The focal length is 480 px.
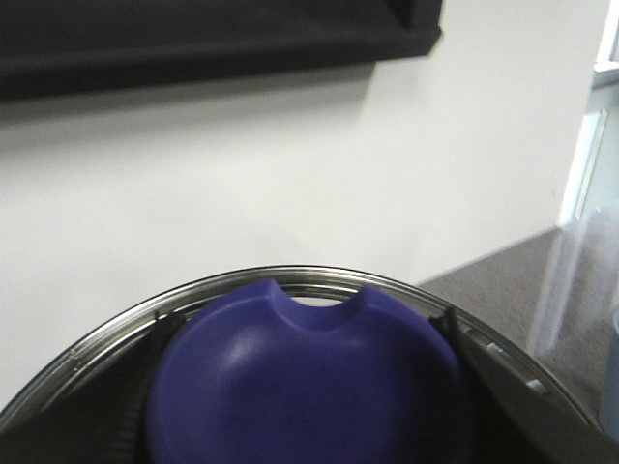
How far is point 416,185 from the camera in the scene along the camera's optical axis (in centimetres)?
53.3

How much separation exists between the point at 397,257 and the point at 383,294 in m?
0.47

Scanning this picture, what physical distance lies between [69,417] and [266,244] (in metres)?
0.39

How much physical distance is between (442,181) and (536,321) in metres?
0.20

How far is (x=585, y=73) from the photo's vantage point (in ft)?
2.05

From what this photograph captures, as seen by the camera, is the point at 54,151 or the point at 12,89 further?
the point at 54,151

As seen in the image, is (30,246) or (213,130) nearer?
(30,246)

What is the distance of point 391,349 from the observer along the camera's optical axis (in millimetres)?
86

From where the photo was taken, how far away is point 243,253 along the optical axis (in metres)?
0.44

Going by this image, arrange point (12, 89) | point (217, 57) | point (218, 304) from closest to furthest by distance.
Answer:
point (218, 304) → point (12, 89) → point (217, 57)

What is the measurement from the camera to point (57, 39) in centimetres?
24.8

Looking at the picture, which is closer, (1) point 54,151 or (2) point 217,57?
(2) point 217,57

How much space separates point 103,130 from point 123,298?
0.460 feet

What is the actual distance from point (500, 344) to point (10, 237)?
316 mm

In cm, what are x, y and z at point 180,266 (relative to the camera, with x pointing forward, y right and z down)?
(40.8, -11.1, 4.6)

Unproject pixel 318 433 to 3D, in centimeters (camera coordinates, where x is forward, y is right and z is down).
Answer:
(7.9, 0.1, 3.7)

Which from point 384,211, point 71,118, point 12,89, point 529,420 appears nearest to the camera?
point 529,420

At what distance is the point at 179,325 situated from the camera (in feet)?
0.30

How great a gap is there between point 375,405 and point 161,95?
0.31 meters

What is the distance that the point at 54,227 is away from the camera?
34.0 cm

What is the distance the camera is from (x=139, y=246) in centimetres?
38.2

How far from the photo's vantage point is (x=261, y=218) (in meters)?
0.44

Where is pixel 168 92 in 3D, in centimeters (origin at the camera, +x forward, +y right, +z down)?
(34.6, -10.2, -8.7)
